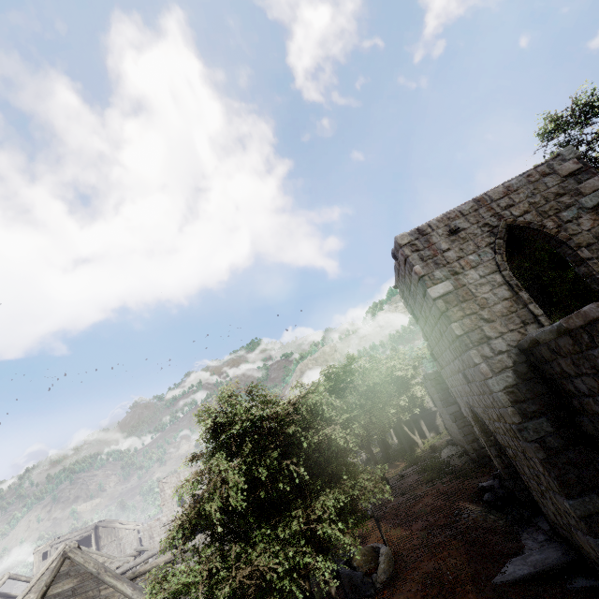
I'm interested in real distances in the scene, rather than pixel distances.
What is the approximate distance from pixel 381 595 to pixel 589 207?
1327 centimetres

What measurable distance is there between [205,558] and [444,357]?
32.0 ft

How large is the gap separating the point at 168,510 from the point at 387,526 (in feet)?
132

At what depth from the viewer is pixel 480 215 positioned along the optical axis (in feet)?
31.1

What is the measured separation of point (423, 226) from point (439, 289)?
7.60ft

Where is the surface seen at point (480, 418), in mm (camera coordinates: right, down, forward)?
(6387, 4208, 10562)

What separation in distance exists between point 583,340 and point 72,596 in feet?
68.1

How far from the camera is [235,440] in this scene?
877 centimetres

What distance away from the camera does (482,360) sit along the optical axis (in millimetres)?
8117

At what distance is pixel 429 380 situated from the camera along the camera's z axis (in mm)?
18172

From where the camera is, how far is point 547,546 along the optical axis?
8.72 metres

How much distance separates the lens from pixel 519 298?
8367mm

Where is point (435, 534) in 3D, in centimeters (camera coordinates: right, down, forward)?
(509, 879, 1119)

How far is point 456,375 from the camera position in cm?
1112

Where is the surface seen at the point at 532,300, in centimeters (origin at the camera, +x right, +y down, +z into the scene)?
(645, 4, 830)

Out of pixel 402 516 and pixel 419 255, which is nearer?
pixel 419 255

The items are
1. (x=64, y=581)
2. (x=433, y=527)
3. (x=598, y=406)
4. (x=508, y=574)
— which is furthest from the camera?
(x=64, y=581)

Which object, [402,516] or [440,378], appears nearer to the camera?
[402,516]

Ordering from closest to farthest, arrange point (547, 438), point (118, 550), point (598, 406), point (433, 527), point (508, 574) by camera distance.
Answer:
point (598, 406)
point (547, 438)
point (508, 574)
point (433, 527)
point (118, 550)

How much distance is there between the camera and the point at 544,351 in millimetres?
6949

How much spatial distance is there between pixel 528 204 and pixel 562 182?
3.89ft

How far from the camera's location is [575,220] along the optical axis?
8.63m
